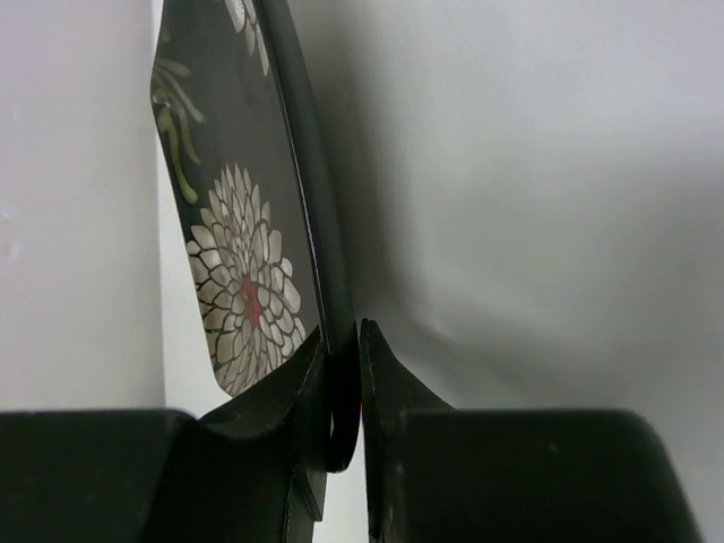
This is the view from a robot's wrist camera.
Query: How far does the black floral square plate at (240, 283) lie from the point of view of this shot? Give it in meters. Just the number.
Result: 0.220
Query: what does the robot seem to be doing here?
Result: gripping a plate by its edge
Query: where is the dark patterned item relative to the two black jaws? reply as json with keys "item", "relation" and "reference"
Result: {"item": "dark patterned item", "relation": "between", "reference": "two black jaws"}
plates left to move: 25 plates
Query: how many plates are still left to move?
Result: 25 plates
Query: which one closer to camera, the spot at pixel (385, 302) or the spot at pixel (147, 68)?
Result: spot at pixel (385, 302)
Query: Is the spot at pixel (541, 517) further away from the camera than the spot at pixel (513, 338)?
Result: no
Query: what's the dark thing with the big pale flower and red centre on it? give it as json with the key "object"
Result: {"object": "plate"}
